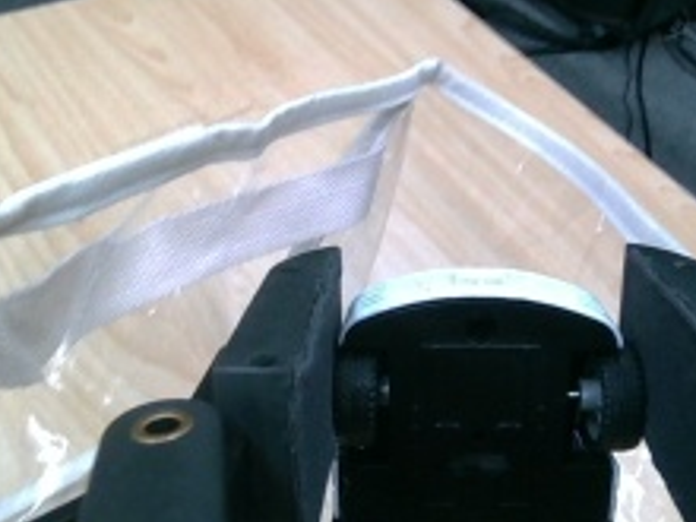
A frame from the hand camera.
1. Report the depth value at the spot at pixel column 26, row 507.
303 mm.
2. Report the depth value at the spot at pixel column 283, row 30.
511 mm.
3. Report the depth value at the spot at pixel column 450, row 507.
94 mm.
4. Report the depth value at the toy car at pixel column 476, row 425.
92 mm.
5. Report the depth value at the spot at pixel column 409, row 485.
94 mm.
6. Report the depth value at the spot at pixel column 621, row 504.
320 mm.
